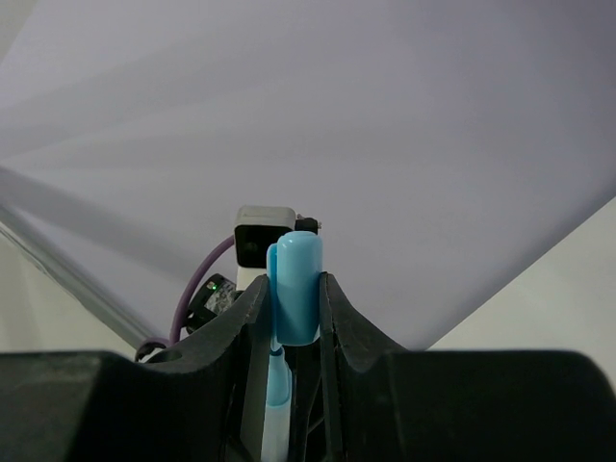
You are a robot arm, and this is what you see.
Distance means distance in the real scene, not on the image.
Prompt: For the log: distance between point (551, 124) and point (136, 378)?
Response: approx 72.0 cm

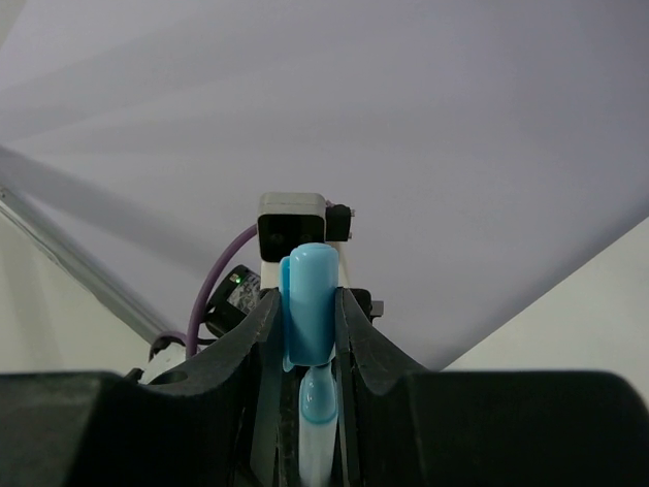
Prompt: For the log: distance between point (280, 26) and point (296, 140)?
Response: approx 16.7 cm

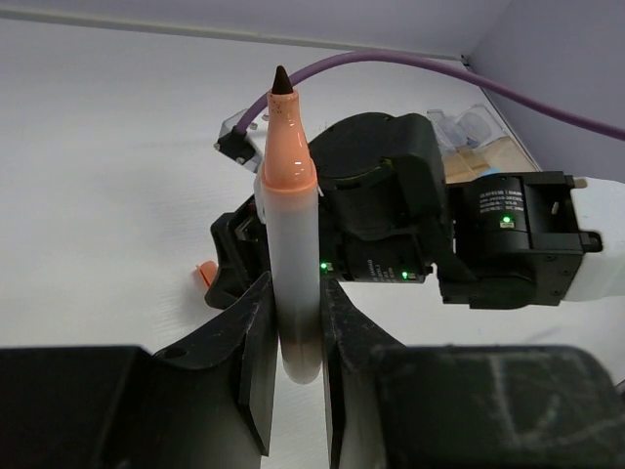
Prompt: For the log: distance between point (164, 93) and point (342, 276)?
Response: approx 38.9 cm

